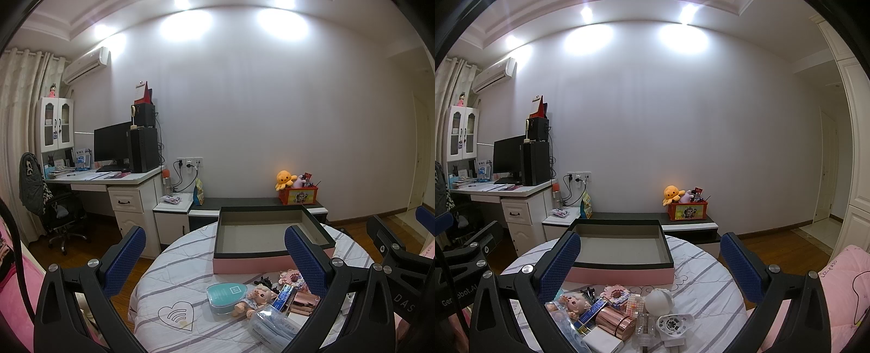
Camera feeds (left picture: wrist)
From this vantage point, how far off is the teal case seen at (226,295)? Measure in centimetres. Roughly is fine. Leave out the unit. 22
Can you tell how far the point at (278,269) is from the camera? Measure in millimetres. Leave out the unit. 297
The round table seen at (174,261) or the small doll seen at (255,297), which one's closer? small doll
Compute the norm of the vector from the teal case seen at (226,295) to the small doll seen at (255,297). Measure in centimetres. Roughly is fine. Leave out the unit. 5
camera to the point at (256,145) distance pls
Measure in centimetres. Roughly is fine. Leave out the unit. 143
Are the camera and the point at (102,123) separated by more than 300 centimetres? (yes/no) No
